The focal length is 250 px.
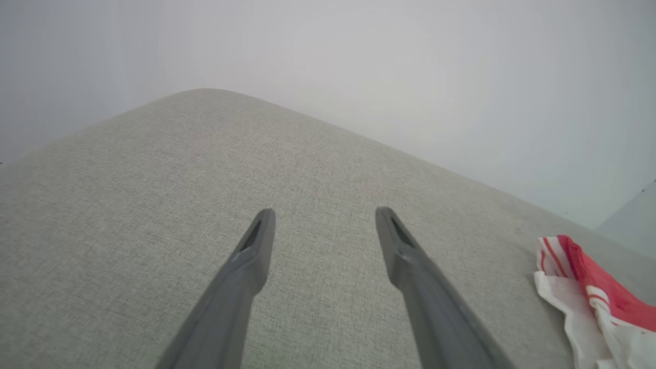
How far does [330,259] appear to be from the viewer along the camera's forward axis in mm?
210

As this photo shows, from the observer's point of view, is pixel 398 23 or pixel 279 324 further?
pixel 398 23

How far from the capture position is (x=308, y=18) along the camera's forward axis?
496mm

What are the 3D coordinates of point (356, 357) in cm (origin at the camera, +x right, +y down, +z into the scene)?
(1.9, 10.8, 16.4)

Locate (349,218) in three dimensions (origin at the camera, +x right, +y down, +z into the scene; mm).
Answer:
(22, 23, 254)

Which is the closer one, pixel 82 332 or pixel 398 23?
pixel 82 332

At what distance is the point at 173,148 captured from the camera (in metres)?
0.271

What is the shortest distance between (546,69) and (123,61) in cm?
95.1

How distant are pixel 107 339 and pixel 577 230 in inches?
24.25

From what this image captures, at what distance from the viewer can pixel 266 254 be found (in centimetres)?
8.7

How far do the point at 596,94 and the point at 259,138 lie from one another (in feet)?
2.235

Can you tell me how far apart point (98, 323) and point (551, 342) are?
342 mm

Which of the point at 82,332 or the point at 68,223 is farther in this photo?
the point at 68,223

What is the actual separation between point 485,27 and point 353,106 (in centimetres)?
29.0

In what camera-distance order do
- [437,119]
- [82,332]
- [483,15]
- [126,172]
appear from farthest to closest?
[437,119]
[483,15]
[126,172]
[82,332]

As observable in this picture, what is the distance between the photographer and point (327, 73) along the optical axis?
1.795 feet

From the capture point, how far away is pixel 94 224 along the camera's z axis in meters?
0.179

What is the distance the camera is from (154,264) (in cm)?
17.0

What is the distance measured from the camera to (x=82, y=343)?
0.129 m

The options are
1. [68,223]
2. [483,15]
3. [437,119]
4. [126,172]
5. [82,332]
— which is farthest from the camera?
[437,119]

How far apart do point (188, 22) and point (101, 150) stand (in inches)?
17.35

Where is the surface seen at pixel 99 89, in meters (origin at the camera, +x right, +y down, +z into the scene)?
(-0.604, -0.280, 0.627)

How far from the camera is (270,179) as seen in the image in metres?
0.267
